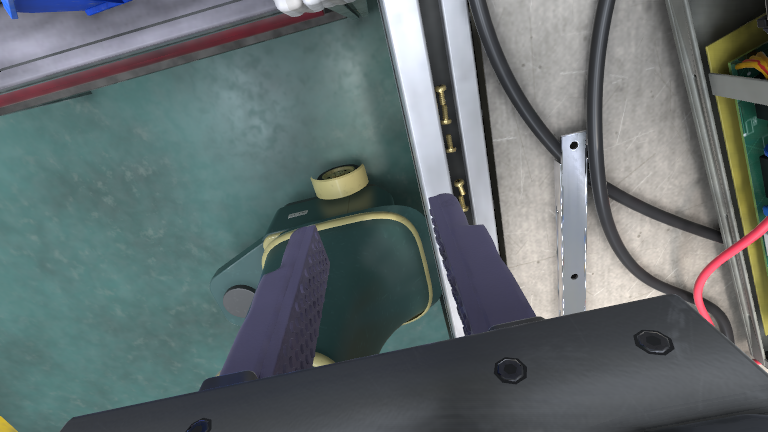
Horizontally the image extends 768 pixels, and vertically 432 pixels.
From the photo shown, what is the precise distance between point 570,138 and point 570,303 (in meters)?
0.131

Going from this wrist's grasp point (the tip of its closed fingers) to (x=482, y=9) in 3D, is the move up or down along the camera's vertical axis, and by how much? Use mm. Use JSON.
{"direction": "up", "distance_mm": 112}

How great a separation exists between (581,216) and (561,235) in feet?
0.059

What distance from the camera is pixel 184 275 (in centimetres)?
124.8

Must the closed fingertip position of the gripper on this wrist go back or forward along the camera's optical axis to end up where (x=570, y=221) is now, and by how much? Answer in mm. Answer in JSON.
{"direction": "forward", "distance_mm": 99}

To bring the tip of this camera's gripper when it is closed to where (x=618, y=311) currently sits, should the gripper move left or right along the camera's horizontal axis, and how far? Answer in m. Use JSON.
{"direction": "right", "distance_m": 0.041}

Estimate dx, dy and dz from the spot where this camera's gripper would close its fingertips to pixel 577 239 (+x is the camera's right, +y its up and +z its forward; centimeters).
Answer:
(13.7, -1.0, 10.6)

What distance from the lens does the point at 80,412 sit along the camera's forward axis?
153.3 centimetres

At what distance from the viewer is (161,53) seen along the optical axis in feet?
1.114

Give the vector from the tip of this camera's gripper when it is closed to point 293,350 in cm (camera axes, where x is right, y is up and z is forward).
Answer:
(-2.1, -2.9, -5.3)

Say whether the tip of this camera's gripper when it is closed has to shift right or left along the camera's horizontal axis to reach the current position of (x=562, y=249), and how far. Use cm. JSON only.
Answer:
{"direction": "right", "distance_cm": 12.8}

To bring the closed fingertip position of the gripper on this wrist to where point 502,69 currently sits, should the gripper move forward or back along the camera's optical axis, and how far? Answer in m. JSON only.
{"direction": "forward", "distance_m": 0.054}

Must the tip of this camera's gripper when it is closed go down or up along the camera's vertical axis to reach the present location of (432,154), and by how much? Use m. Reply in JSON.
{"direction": "up", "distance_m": 0.045}

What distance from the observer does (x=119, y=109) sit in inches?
39.50

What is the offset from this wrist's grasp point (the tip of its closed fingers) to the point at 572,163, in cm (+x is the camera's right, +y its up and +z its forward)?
(12.0, 3.9, 8.1)

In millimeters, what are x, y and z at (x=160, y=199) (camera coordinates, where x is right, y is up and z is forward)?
(-671, 50, 1123)

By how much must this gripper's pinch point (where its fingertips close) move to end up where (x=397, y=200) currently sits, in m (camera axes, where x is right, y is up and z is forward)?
(0.044, 0.054, 0.997)

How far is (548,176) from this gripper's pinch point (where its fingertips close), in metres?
0.150

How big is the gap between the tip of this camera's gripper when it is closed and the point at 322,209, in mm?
829
